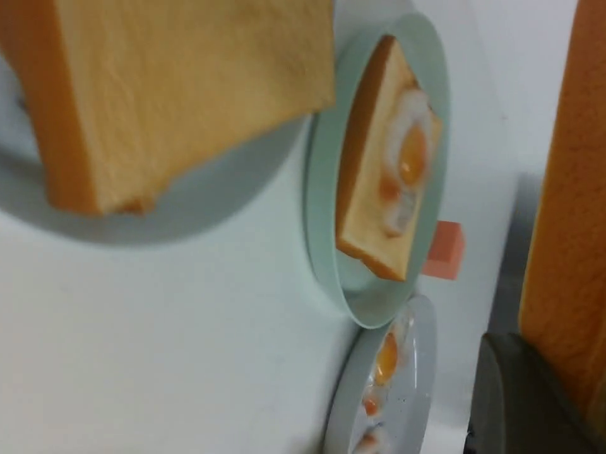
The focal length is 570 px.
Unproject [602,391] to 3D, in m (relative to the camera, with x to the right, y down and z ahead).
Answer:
(0.049, 0.027, 0.092)

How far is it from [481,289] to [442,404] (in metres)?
0.19

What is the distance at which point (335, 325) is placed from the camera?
33.9 cm

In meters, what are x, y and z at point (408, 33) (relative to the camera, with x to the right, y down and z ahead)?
(0.061, -0.112, 0.327)

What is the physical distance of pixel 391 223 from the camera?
0.33m

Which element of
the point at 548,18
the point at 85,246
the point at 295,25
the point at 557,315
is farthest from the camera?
the point at 548,18

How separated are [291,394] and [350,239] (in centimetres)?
8.9

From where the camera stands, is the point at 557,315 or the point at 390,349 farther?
the point at 390,349

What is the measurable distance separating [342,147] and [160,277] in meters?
0.13

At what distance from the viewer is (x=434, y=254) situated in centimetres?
43.0

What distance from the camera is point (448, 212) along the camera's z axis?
0.54m

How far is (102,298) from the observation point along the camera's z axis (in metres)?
0.18

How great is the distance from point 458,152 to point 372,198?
0.26m

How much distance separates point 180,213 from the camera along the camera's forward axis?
0.610ft

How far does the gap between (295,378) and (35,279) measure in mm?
175

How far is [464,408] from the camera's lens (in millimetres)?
768

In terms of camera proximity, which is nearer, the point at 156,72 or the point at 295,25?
the point at 156,72

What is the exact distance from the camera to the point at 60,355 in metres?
0.17

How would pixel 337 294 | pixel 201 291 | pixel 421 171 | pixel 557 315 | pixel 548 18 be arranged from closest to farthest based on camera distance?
1. pixel 557 315
2. pixel 201 291
3. pixel 337 294
4. pixel 421 171
5. pixel 548 18

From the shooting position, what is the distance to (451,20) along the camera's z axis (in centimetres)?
45.2

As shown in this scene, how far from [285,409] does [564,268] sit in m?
0.23

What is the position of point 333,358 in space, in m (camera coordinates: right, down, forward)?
(0.019, 0.080, 0.345)

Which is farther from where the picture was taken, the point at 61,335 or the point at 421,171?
the point at 421,171
